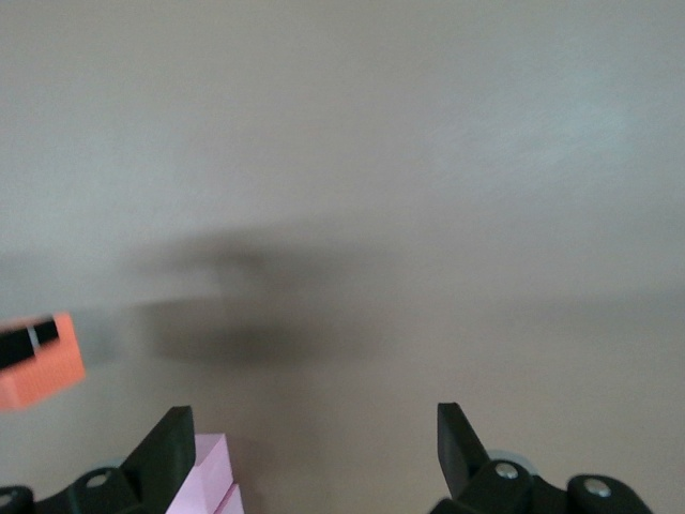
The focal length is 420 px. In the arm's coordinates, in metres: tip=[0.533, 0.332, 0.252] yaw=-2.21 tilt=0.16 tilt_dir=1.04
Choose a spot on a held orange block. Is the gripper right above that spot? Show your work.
Held orange block: at (41, 364)
Going straight down, the gripper lands at: (372, 284)
Offset right in the picture ≈ -0.292 m
Offset up in the picture ≈ -0.059 m
Picture right, in the arm's axes = (cos(yaw), sin(yaw)) = (cos(-2.21), sin(-2.21)) = (-0.597, -0.803)
Picture up, in the arm's axes = (-sin(yaw), cos(yaw)) = (0.803, -0.597)
Move = offset right · picture right + offset up · picture up = -0.292 · (-0.597, -0.803) + (-0.059) · (0.803, -0.597) = (0.127, 0.270) m
Target = tip + move = (0.533, 0.332) + (0.127, 0.270) = (0.660, 0.602) m
Length of the move = √(0.127² + 0.270²) = 0.298 m
Lined up (within 0.02 m)? 0.298 ≥ 0.02, so no
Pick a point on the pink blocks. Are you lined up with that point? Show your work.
Pink blocks: at (210, 470)
Going straight down, the gripper lands at: (372, 284)
Offset right in the picture ≈ -0.164 m
Offset up in the picture ≈ -0.189 m
Picture right, in the arm's axes = (cos(yaw), sin(yaw)) = (cos(-2.21), sin(-2.21)) = (-0.597, -0.803)
Picture up, in the arm's axes = (-sin(yaw), cos(yaw)) = (0.803, -0.597)
Move = offset right · picture right + offset up · picture up = -0.164 · (-0.597, -0.803) + (-0.189) · (0.803, -0.597) = (-0.054, 0.245) m
Target = tip + move = (0.533, 0.332) + (-0.054, 0.245) = (0.479, 0.577) m
Length of the move = √((-0.054)² + 0.245²) = 0.251 m
Lined up (within 0.02 m)? 0.251 ≥ 0.02, so no
